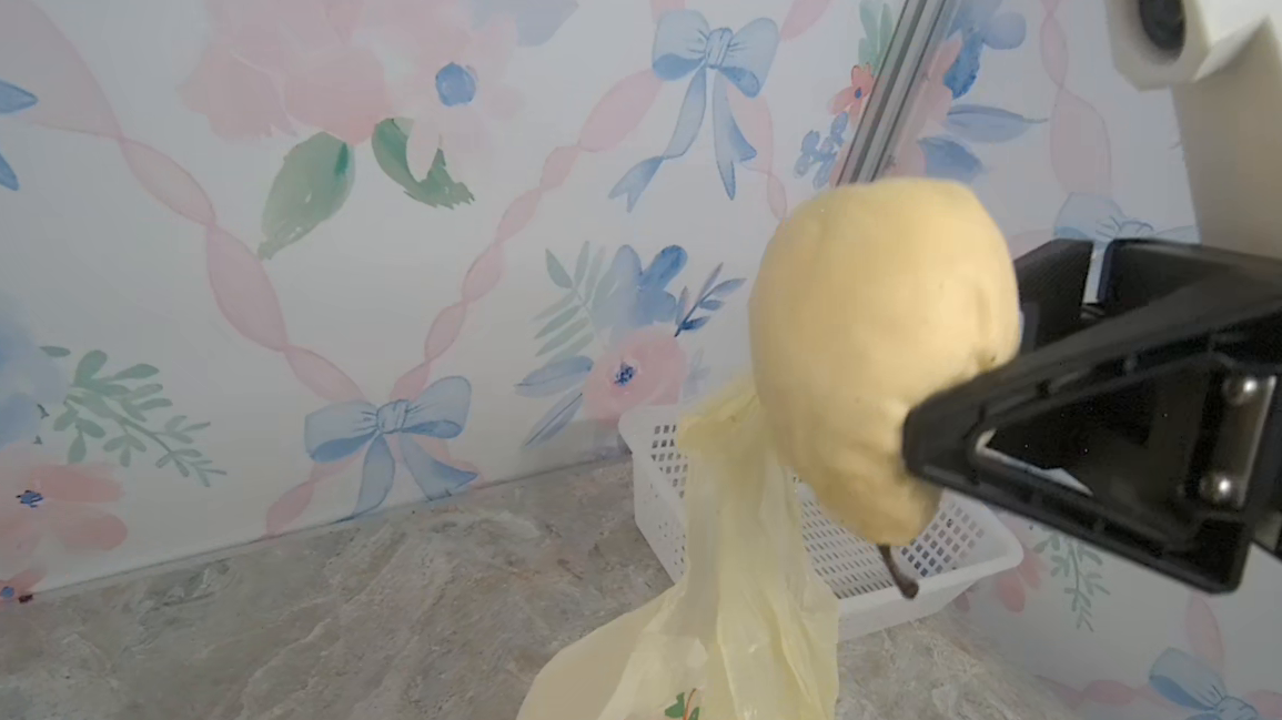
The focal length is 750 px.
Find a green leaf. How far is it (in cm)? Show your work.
Position in the image: (316, 176)
Endpoints: (280, 251), (334, 138)
Apparent span = √((334 - 280)² + (251 - 138)²) = 125 px
True span ≈ 8.0 cm
Depth = focal length × true span / apparent span = 750 × 8.0 / 125 = 48.0 cm
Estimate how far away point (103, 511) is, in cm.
52.0
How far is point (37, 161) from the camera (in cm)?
40.0
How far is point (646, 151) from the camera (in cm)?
66.0
